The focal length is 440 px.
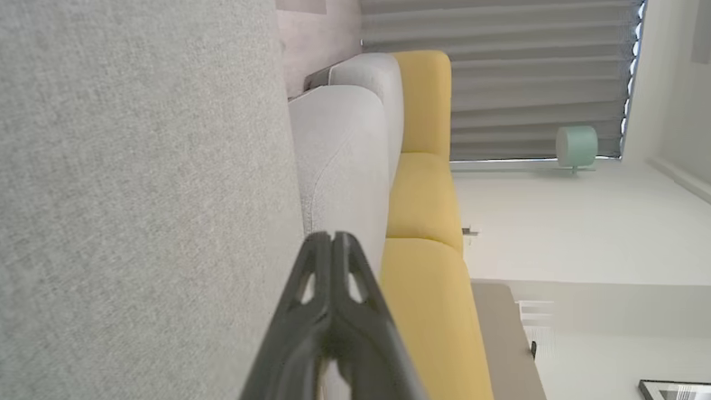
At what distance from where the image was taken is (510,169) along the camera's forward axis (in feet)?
11.49

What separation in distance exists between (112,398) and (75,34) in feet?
0.42

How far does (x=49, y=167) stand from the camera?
0.418 feet

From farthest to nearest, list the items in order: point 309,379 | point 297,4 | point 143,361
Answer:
point 297,4 → point 143,361 → point 309,379

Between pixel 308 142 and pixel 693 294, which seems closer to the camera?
pixel 308 142

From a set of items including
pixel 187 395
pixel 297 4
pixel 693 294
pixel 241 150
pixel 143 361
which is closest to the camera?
pixel 143 361

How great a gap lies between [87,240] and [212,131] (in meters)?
0.10

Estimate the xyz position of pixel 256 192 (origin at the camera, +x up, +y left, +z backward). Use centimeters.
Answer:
(0.5, 6.5, -28.5)

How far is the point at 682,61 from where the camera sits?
127.62 inches

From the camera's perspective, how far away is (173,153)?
0.628ft

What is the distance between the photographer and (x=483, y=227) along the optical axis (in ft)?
8.35

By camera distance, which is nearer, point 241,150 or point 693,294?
point 241,150

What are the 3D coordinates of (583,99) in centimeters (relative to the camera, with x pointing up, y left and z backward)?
(77.3, -175.0, -350.0)

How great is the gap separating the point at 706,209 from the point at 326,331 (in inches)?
129.97

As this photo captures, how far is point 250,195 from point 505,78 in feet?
11.76

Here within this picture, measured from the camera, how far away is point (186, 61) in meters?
0.20

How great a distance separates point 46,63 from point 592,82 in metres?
3.92

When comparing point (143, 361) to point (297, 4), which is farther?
point (297, 4)

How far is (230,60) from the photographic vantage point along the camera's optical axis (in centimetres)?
25.5

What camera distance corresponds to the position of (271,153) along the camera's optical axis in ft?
1.05

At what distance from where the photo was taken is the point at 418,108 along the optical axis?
2.82m

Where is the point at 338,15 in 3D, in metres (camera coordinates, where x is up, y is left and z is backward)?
(1.057, 0.100, -2.540)

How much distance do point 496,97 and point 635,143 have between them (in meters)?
1.13
